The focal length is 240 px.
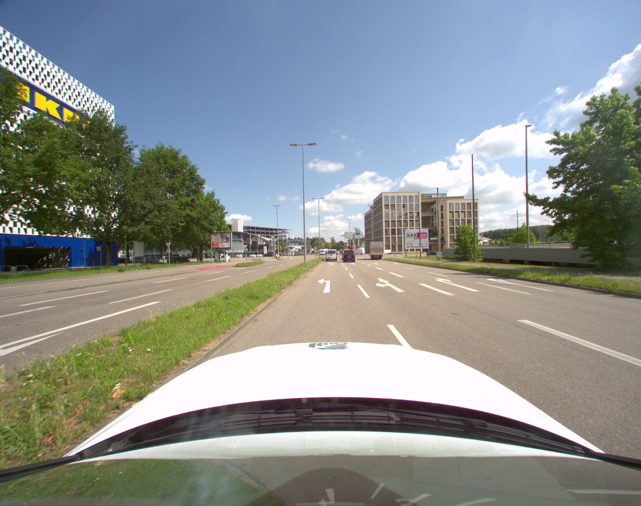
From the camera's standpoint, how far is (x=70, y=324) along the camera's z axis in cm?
544

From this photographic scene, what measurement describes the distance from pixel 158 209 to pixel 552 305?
3604 cm

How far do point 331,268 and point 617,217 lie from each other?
1771 cm

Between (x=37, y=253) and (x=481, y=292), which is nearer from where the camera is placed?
(x=481, y=292)

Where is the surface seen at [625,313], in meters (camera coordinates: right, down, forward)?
(7.11, 1.45, 5.68)

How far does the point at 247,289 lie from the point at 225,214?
165 ft

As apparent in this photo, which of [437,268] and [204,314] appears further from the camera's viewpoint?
[437,268]

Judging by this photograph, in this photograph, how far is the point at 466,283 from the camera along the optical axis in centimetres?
1103

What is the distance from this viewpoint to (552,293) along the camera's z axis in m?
8.37

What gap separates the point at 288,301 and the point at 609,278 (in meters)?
12.7

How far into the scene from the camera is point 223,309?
5.42 meters

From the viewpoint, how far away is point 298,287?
34.9 ft

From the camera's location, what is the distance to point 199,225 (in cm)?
4528

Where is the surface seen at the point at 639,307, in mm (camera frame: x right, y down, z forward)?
(8180, 1443, 6232)

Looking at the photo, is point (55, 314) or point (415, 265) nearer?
point (55, 314)

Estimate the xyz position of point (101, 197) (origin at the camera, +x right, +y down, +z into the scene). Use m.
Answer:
(-22.25, -5.34, 23.89)

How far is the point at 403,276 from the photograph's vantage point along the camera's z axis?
45.8ft

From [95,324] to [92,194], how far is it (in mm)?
26013

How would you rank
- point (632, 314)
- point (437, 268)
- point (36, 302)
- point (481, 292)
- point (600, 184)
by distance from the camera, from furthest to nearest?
point (437, 268)
point (600, 184)
point (36, 302)
point (481, 292)
point (632, 314)

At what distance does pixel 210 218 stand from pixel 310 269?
31.8 metres

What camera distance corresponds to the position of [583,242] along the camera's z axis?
45.3 ft

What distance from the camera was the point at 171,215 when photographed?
29458 millimetres

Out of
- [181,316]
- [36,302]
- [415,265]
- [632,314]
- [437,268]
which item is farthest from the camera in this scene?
[415,265]
